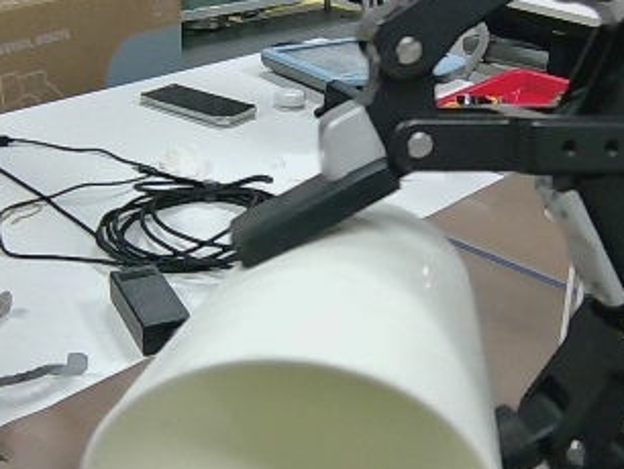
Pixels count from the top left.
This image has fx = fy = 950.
Is the point at (386, 251) farther from the camera than the point at (129, 121), or is it the other way around? Tell me briefly.
My answer is the point at (129, 121).

camera to the point at (280, 56) distance pls
Measure in millimeters. Tell me briefly.
Approximately 1520 millimetres.

What depth does the camera see the point at (451, 421) at? Measure in millimeters. Tell me briefly.
I'd say 177 millimetres.

Depth to the point at (105, 131), please. Measure in millimeters. Tell me briefly.
The camera is 1290 millimetres from the point at (105, 131).

The point at (459, 400): more than 80 millimetres from the lens or not?
Yes

How far is the point at (459, 400) from the point at (129, 121)? Measure in millimeters. Tell me briefly.
Looks like 1188 millimetres.

Give me the range from the camera to the point at (241, 225). Measure in millimeters. Tell me briefly.
Roughly 231 millimetres from the viewpoint.

